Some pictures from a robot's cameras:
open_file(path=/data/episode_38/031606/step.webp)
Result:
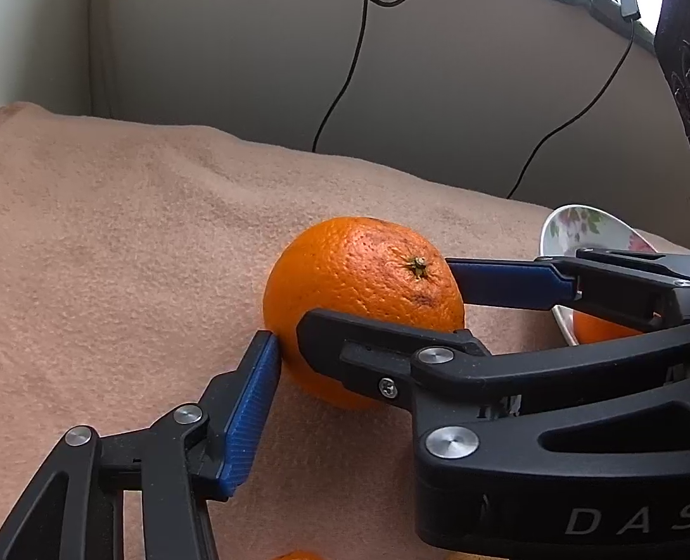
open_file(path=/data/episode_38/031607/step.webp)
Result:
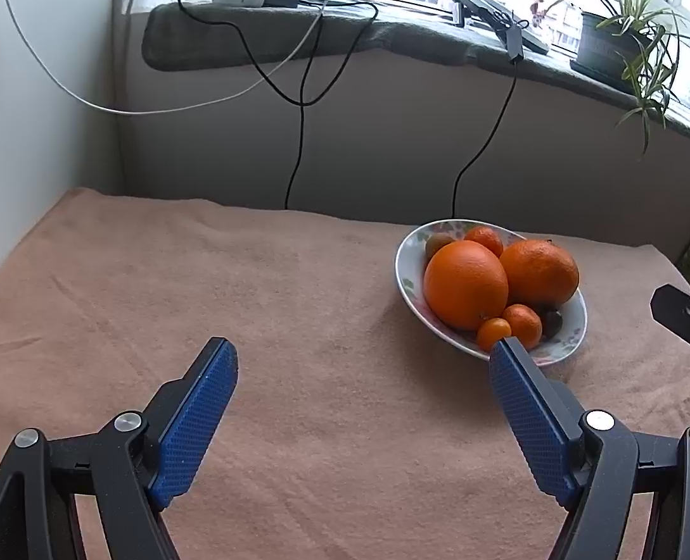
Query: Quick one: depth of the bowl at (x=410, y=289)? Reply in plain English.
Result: Around 0.299 meters.
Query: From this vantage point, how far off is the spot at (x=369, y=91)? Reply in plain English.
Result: Around 0.437 meters.
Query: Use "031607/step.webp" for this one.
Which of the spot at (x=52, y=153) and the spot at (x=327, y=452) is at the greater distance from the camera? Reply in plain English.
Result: The spot at (x=52, y=153) is more distant.
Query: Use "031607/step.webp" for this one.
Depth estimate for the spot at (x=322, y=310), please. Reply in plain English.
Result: The depth is 0.304 meters.
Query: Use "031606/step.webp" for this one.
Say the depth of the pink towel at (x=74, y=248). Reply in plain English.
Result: It's 0.151 meters away.
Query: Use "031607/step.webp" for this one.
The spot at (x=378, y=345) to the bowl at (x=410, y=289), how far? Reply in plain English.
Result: About 0.050 meters apart.
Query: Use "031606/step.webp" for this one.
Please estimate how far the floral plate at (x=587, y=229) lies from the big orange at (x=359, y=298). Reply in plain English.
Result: 0.215 meters or so.
